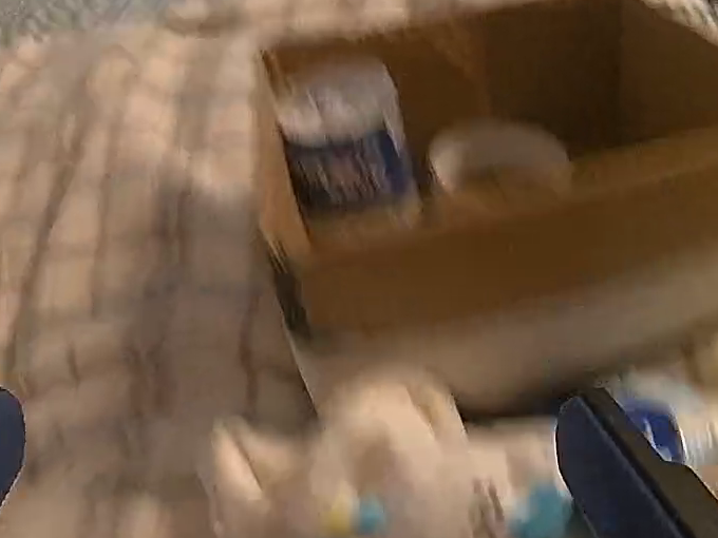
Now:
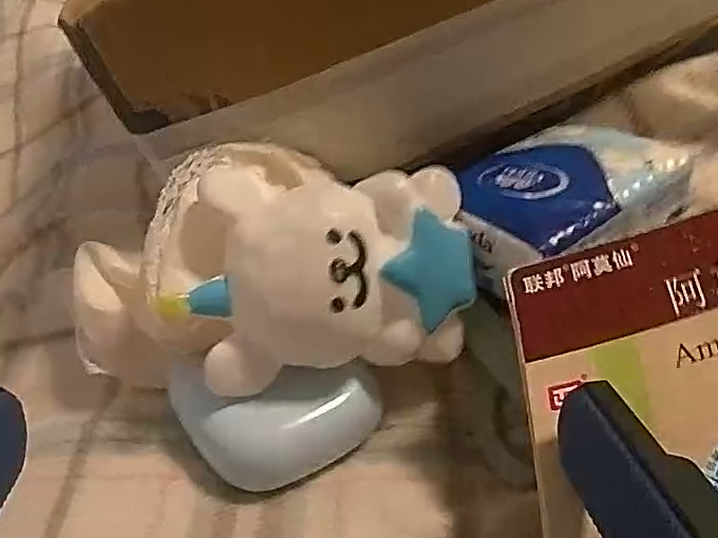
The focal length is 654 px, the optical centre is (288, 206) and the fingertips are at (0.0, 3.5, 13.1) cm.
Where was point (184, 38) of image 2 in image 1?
[378, 288]
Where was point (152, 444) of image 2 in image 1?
out of view
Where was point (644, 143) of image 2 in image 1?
[703, 399]
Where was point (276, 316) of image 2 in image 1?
out of view
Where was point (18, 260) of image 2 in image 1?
[106, 376]
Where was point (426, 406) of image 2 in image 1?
out of view
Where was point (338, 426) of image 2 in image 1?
out of view
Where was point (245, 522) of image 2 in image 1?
out of view
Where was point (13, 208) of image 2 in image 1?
[97, 314]
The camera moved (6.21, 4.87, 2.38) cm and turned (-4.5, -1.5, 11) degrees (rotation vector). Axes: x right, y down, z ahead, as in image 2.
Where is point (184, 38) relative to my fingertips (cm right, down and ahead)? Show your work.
Match in image 1: (378, 288)
Lens distortion: small
Corrected for the turn = (378, 288) rotated by (4.5, 1.5, -11) degrees = (404, 217)
Parallax in x = 404 - 184 = 220 px
Pixels from centre = 404 - 288 = 116 px
Depth = (focal length * move right - pixels from centre * move ahead) / parallax = (654 * 6.21 - 116 * 2.38) / 220 = (4061.34 - 276.08) / 220 = 3785.26 / 220 = 17.2 cm
Right of the camera ≈ -2.8 cm
Down from the camera ≈ -4.6 cm
Offset = (right, down, depth) - fingertips = (-2.8, -4.6, 17.2) - (0.0, 3.5, 13.1) = (-2.8, -8.1, 4.1) cm
Between the fingers? no
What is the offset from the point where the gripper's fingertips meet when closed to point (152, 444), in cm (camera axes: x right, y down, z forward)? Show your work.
Match in image 1: out of view, so can't triangulate
Depth ≈ 16.7 cm
Right of the camera ≈ -3.7 cm
Down from the camera ≈ 6.5 cm
Offset = (right, down, depth) - fingertips = (-3.7, 6.5, 16.7) - (0.0, 3.5, 13.1) = (-3.7, 3.0, 3.6) cm
Between the fingers? no
